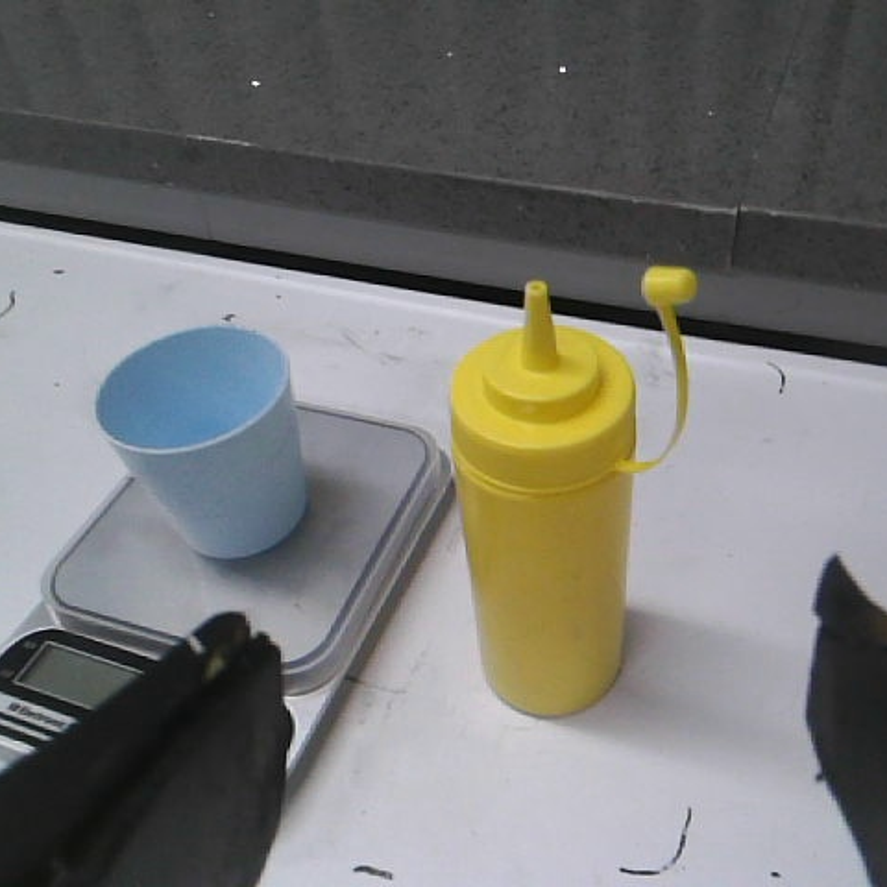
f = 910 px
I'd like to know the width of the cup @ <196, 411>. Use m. 0.07
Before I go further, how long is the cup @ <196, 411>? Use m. 0.10
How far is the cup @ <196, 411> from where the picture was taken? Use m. 0.40
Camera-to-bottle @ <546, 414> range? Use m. 0.28
